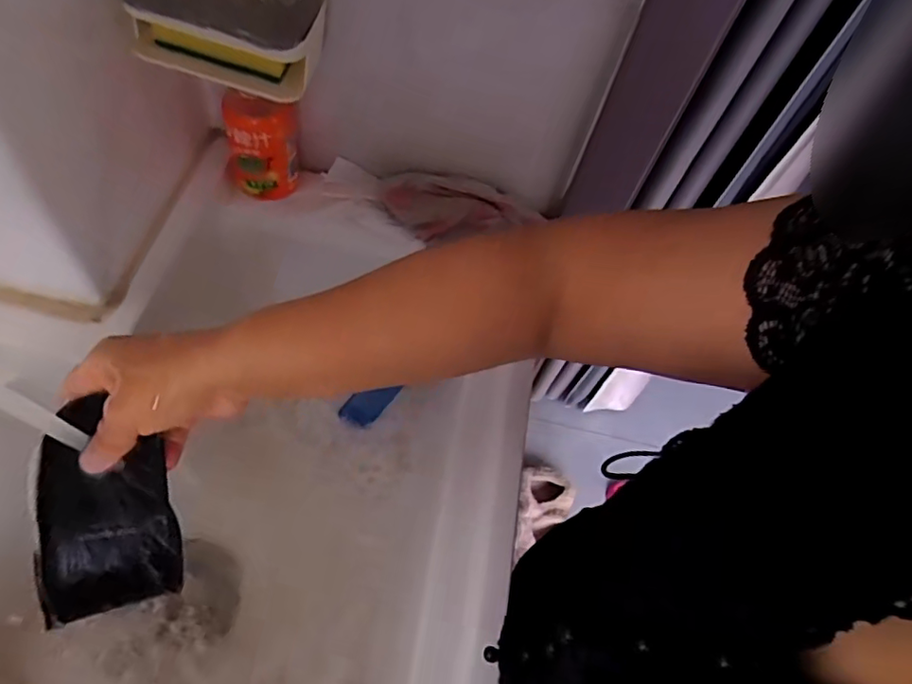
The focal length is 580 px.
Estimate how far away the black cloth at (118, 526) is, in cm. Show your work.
Opposite edges: (102, 393), (102, 614)
True span: about 14.1 cm
Span in the image = 614 - 393 = 221 px
Depth = focal length * true span / span in the image = 580 * 14.1 / 221 = 37.0 cm
